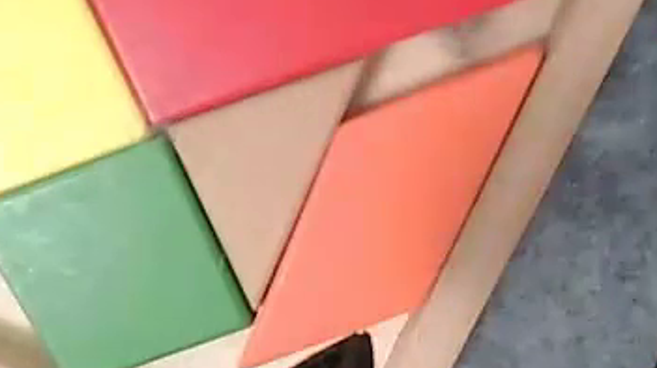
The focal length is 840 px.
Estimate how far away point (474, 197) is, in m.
0.141
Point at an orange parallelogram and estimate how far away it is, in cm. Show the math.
Location: (388, 204)
Edge pixels: (317, 173), (458, 238)
Size in the image = √((458 - 317)² + (238 - 173)²) = 155 px
Real size ≈ 2.6 cm
Depth = focal length · real size / size in the image = 840 · 2.6 / 155 = 14.1 cm
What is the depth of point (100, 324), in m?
0.144
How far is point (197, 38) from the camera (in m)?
0.130
